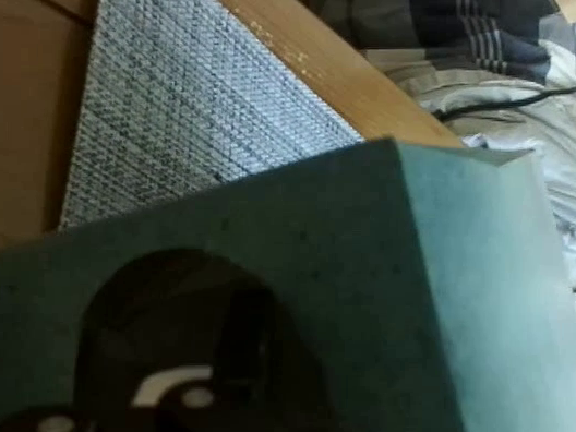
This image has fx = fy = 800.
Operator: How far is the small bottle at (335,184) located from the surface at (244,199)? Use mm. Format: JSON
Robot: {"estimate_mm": null}
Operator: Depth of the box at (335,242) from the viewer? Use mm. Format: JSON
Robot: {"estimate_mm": 149}
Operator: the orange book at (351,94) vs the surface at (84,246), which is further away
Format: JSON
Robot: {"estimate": null}
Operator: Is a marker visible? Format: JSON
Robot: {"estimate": false}
